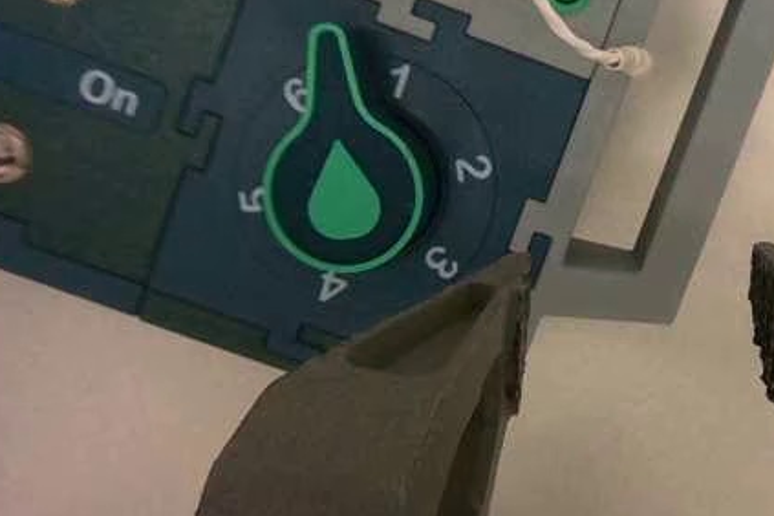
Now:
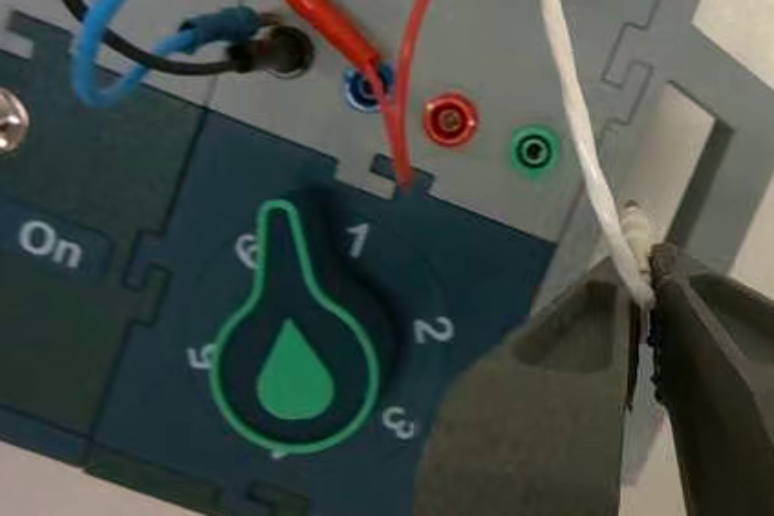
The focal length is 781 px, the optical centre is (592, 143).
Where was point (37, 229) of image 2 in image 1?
[97, 79]
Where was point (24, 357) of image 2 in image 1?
[83, 205]
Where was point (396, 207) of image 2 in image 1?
[435, 48]
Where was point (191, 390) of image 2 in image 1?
[240, 234]
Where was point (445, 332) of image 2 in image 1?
[484, 170]
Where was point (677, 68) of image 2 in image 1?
out of view
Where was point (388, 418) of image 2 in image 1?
[431, 257]
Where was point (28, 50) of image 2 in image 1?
out of view
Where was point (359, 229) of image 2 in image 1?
[401, 71]
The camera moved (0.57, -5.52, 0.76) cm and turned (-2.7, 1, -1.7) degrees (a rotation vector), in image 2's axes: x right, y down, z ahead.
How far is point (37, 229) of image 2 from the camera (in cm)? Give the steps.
Match in image 1: (97, 79)
Lens distortion: small
With the camera's turn undone = (97, 79) rotated by (2.7, -1, 1.7) degrees = (78, 26)
Shift in y = 26 - 229 = -203 px
Pixels from centre = 26 - 143 = -117 px
Depth = (focal length * move down - pixels from centre * move ahead) / shift = (781 * (-5.52) - (-117) * 0.76) / (-203) = (-4311.12 - (-88.92)) / (-203) = -4222.2 / (-203) = 20.8 cm
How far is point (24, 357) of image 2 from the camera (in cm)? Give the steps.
Match in image 1: (83, 205)
Lens distortion: small
With the camera's turn undone = (83, 205) rotated by (2.7, -1, 1.7) degrees = (63, 153)
Shift in y = 153 - 357 = -204 px
Pixels from centre = 153 - 143 = 10 px
Depth = (focal length * move down - pixels from centre * move ahead) / shift = (781 * (-5.52) - 10 * 0.76) / (-204) = (-4311.12 - 7.6) / (-204) = -4318.72 / (-204) = 21.2 cm
